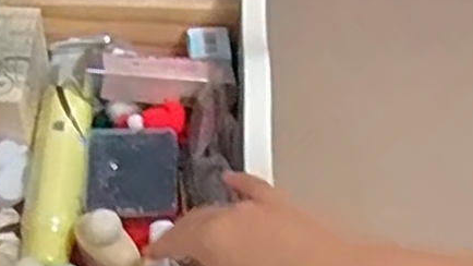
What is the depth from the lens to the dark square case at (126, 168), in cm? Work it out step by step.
Edge pixels: (87, 173), (178, 173)
Actual size across the view: about 7.4 cm
Size in the image = 178 - 87 = 91 px
Focal length: about 760 px
Distance = focal length * actual size / size in the image = 760 * 7.4 / 91 = 61.8 cm
